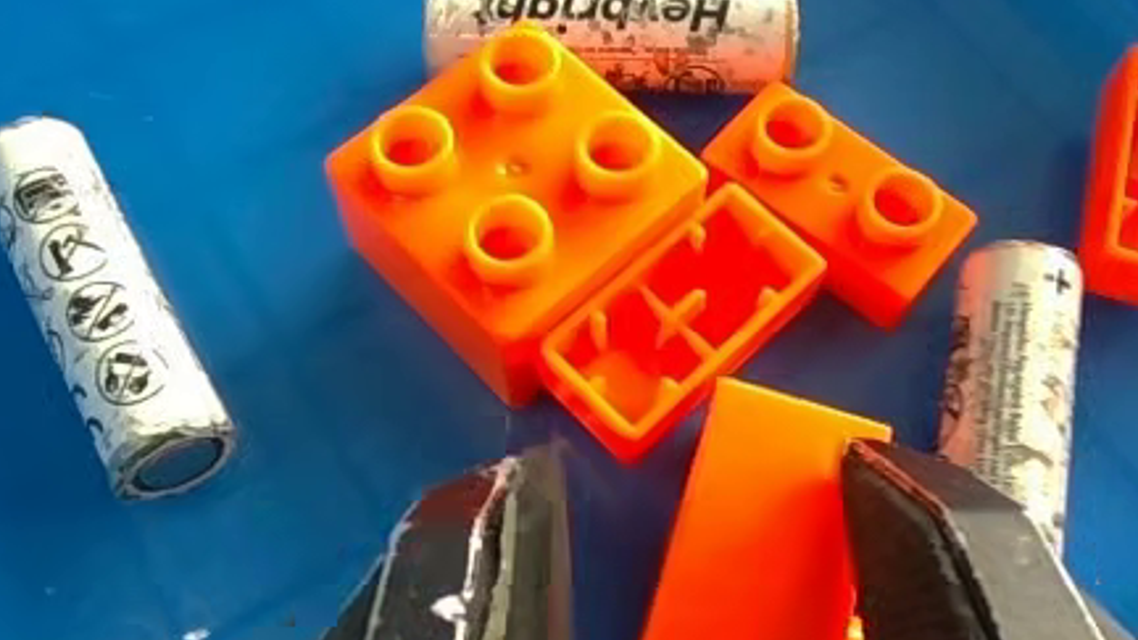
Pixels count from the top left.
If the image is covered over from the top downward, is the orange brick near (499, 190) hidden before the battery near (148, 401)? yes
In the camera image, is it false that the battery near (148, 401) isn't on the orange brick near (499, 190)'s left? yes
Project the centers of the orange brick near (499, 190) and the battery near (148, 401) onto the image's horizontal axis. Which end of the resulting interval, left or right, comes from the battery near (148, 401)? left
